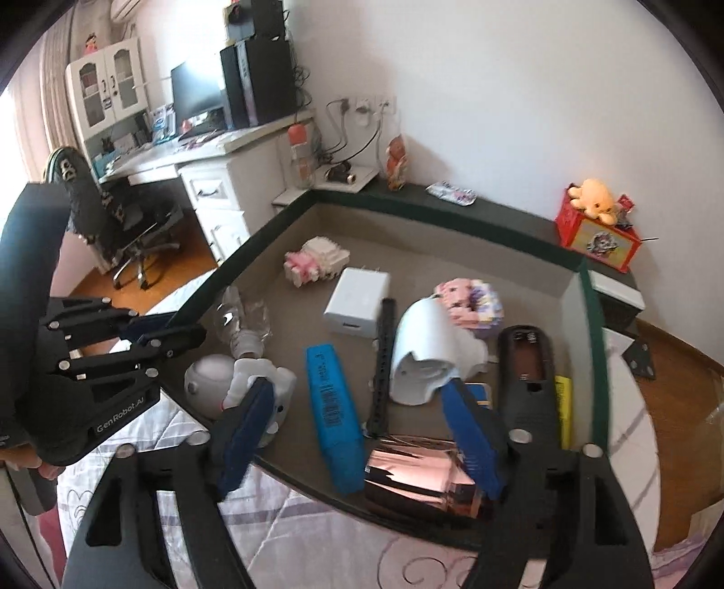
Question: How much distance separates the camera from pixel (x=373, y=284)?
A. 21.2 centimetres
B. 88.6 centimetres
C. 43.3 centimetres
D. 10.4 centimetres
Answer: A

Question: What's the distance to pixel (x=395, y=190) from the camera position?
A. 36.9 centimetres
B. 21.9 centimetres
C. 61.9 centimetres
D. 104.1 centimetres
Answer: D

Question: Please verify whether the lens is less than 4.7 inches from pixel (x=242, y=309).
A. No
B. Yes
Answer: A

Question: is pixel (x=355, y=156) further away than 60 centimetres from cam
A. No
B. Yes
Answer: B

